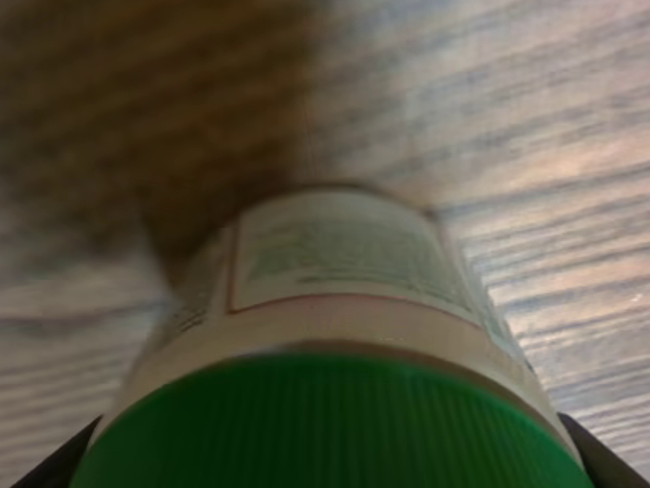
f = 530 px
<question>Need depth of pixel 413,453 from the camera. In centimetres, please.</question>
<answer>5.5</answer>
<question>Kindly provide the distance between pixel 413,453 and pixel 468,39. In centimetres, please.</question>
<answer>7.7</answer>
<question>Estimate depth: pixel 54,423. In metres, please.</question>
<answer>0.132</answer>
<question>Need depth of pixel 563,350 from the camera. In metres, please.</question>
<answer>0.142</answer>
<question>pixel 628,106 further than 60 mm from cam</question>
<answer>Yes.</answer>
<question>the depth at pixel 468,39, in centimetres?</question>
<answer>10.1</answer>
